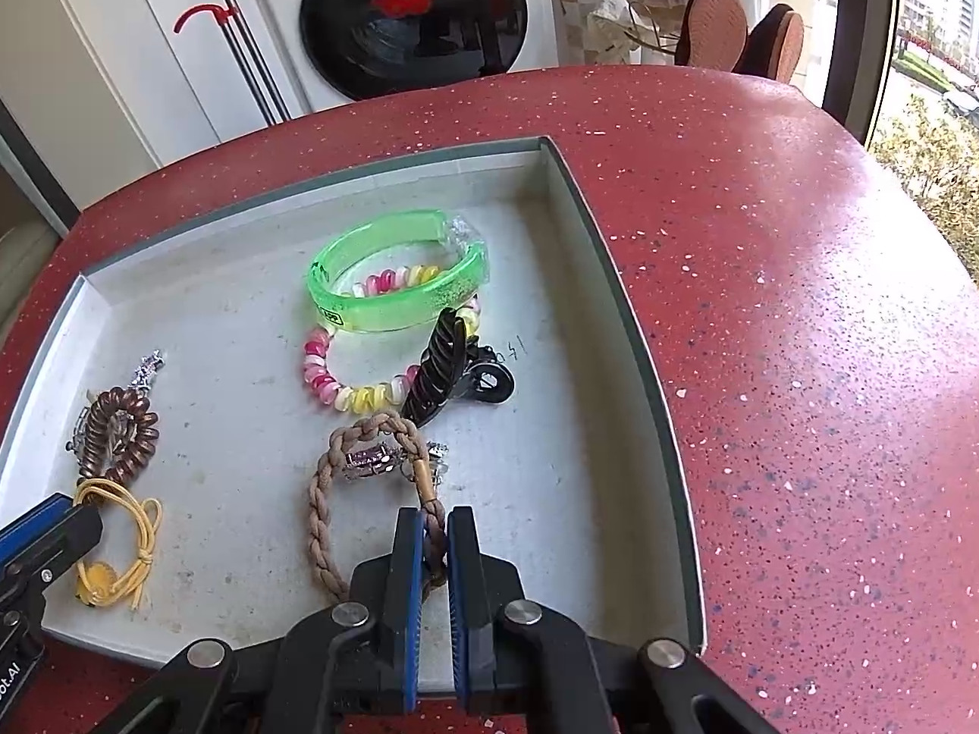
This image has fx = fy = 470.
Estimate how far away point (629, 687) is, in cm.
6.3
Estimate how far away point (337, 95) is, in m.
0.923
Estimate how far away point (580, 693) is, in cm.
5.7
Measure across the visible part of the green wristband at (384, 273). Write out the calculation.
Actual span ≈ 7.0 cm
Endpoints: (309, 293), (486, 247)
Apparent span = √((486 - 309)² + (293 - 247)²) = 183 px
